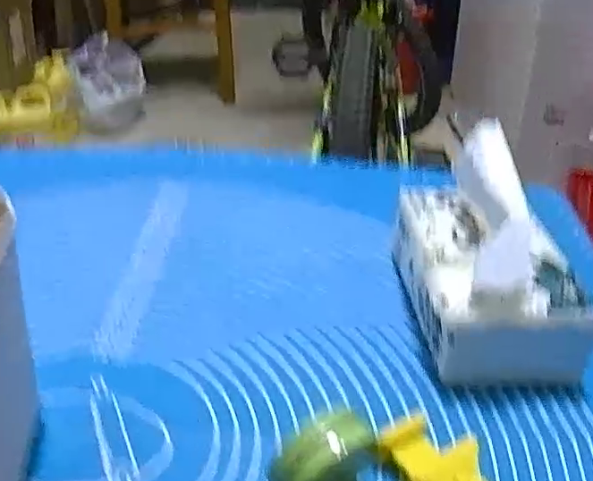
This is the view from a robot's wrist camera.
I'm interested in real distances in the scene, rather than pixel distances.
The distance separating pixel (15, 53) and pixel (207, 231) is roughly 1313 millimeters.
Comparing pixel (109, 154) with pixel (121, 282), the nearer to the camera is pixel (121, 282).
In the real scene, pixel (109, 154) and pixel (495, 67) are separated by 1261 millimeters, point to point.
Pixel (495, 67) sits 1594 millimeters from the camera.
